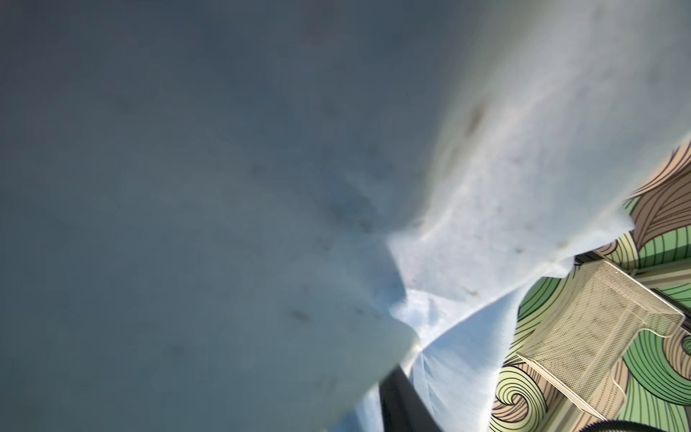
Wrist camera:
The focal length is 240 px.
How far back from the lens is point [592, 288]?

20.6 inches

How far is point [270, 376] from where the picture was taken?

2.5 inches

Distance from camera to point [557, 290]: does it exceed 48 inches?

nope

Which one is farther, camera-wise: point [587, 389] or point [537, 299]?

point [537, 299]

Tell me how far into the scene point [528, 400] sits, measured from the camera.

21.8 inches

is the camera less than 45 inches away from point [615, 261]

yep

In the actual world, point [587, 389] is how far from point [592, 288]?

7.5 inches

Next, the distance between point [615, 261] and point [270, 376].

33.6 inches

